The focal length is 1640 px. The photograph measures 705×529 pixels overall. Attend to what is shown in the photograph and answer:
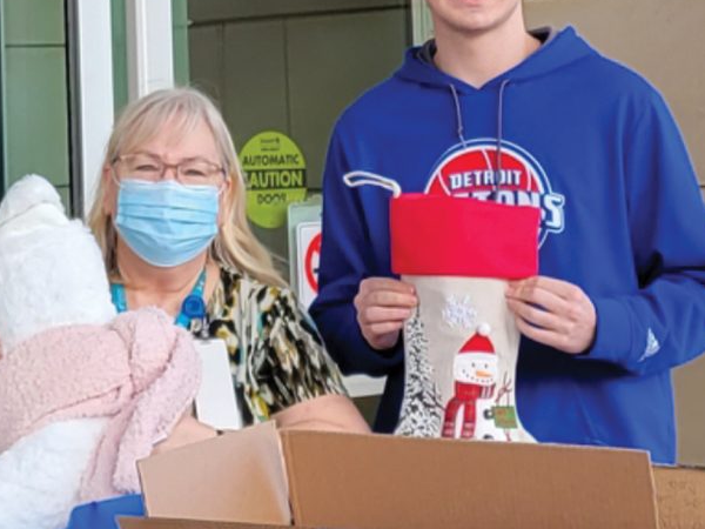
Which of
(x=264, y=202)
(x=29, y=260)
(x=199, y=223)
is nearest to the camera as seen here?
(x=29, y=260)

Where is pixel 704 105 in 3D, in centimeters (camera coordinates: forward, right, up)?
(351, 76, 34)

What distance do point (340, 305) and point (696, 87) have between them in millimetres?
1497

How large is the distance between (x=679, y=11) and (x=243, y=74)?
3.14 feet

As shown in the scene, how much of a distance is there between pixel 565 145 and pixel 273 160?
1424 millimetres

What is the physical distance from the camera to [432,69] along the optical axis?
2.32 m

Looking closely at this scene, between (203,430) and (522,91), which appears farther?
(522,91)

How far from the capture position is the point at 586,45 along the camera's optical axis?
2310mm

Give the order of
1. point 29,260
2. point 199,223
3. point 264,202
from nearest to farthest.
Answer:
1. point 29,260
2. point 199,223
3. point 264,202

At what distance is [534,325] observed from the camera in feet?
6.45

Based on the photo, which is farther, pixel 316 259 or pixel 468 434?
pixel 316 259

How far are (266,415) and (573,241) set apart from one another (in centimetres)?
48

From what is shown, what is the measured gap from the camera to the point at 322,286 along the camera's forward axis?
7.76 feet

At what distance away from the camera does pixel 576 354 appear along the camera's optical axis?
6.77 feet

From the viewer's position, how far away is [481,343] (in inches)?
77.1

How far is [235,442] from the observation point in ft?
5.14

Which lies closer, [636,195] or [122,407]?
[122,407]

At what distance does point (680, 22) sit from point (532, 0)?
0.39 metres

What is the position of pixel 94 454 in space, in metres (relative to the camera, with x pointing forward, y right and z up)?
(1.70, -0.27, -0.20)

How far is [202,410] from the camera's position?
1.96 meters

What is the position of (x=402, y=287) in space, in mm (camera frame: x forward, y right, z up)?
(2007, 61, -28)

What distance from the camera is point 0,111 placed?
4054 millimetres

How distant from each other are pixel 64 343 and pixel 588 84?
0.87m
